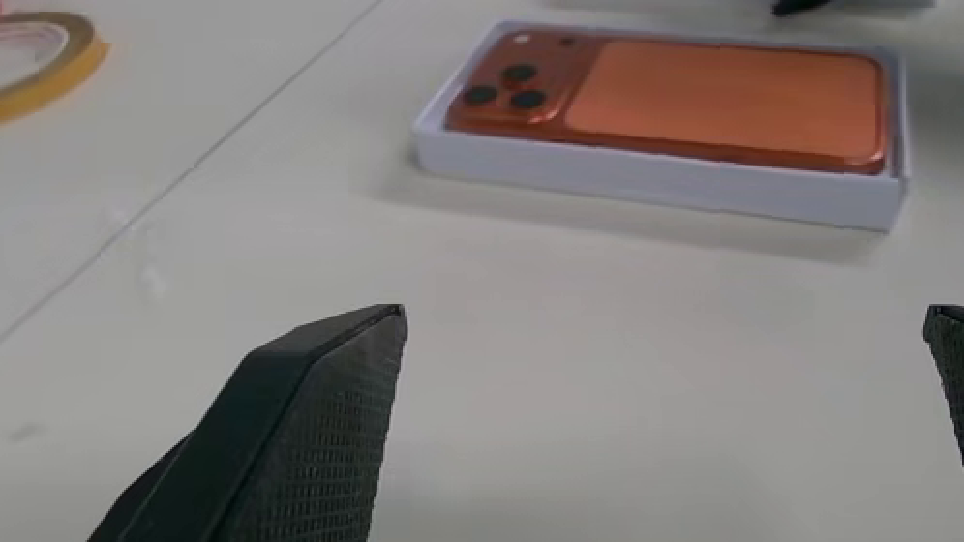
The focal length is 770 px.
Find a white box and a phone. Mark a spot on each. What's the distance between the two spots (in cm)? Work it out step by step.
White box: at (835, 200), depth ≈ 25.4 cm
Phone: at (726, 103), depth ≈ 28.2 cm
Difference in the image plane ≈ 4.9 cm
Depth difference = 28.2 − 25.4 = 2.8 cm
Total distance = √(difference in the image plane² + depth difference²) = √(4.9² + 2.8²) = 5.6 cm
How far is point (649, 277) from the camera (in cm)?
24.5
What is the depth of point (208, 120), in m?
0.330
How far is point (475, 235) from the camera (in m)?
0.265
